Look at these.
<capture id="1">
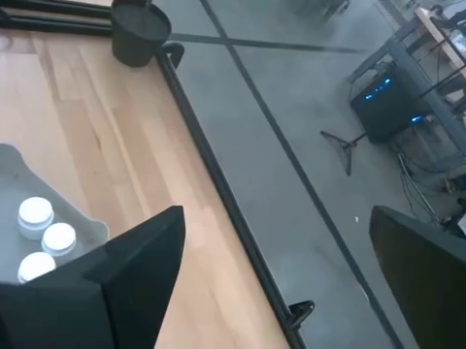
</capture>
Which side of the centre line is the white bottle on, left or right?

left

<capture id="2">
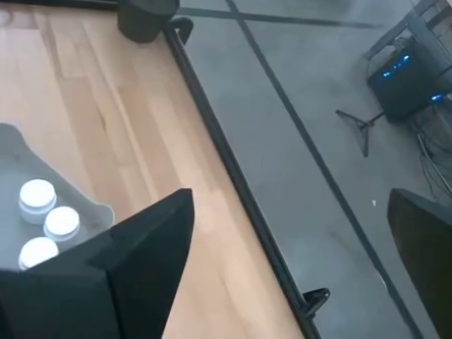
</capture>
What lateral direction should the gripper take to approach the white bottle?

left

